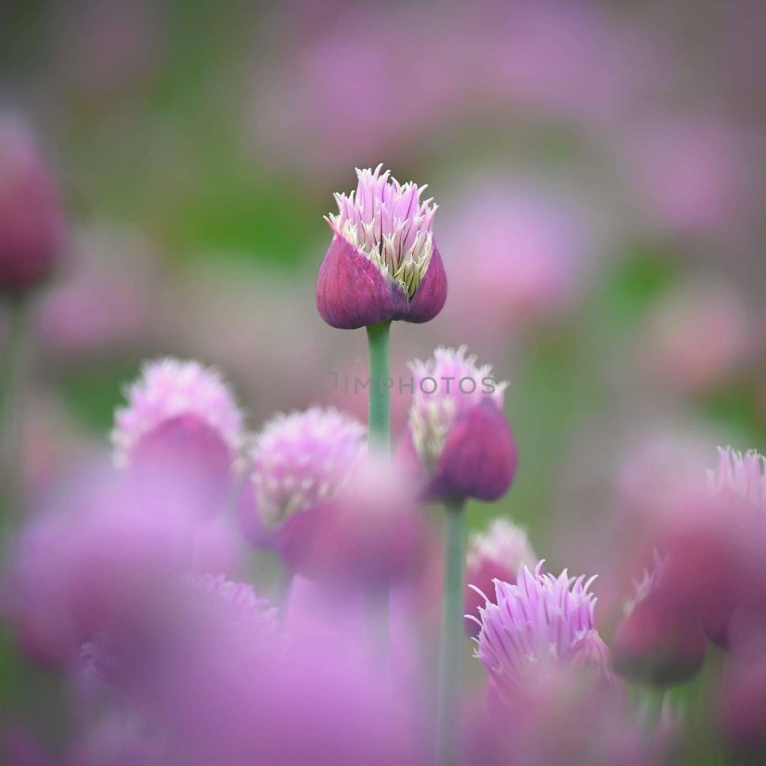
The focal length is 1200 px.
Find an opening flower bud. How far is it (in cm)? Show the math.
Pixel: (381, 256)
Edge pixels: (371, 324), (390, 172)
Apparent span = sqrt((390 - 371)^2 + (324 - 172)^2) = 153 px
Physical span ≈ 2.3 cm
Depth = focal length * physical span / apparent span = 1200 * 2.3 / 153 = 18.0 cm
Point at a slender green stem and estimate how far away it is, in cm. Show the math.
Pixel: (381, 448)
Edge pixels: (378, 657), (381, 324)
Apparent span = sqrt((381 - 378)^2 + (657 - 324)^2) = 333 px
Physical span ≈ 4.8 cm
Depth = focal length * physical span / apparent span = 1200 * 4.8 / 333 = 17.3 cm
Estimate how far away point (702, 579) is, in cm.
15.7
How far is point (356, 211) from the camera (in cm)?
18.5
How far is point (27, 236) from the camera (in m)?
0.268
